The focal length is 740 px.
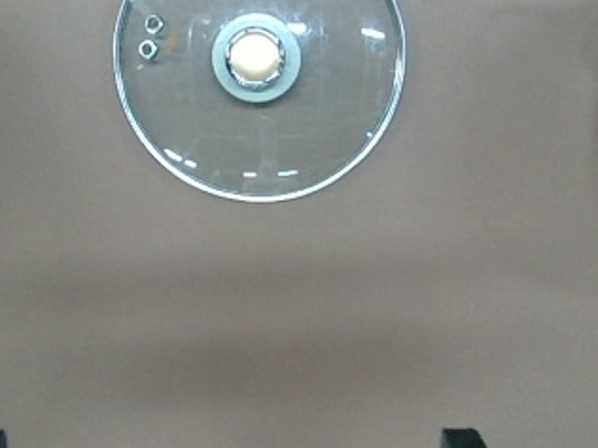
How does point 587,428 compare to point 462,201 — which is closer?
point 462,201

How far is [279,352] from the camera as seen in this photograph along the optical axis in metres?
0.649

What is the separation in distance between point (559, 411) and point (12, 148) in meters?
0.527

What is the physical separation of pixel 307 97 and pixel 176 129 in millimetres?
113

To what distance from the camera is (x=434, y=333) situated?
2.133 ft

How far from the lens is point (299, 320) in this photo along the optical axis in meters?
0.644

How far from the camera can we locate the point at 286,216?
627 millimetres

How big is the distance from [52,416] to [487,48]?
1.619 feet

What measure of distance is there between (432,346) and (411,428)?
0.250 ft

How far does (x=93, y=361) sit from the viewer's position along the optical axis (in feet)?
2.119

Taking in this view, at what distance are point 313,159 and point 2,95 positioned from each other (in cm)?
26.6

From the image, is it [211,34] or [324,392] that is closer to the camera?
[211,34]

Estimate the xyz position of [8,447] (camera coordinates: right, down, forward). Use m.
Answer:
(-0.259, 0.198, 0.658)

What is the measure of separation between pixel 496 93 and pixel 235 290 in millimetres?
277

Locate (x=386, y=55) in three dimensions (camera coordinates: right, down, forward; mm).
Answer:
(73, -140, 604)

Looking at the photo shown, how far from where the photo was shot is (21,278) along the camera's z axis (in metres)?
0.630

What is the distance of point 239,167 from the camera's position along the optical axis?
61.8 centimetres

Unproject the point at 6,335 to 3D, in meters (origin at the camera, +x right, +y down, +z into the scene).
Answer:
(-0.256, 0.097, 0.639)

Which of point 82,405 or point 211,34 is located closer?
point 211,34

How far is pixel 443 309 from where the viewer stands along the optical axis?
25.44 inches

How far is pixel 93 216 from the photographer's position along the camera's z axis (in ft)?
2.039
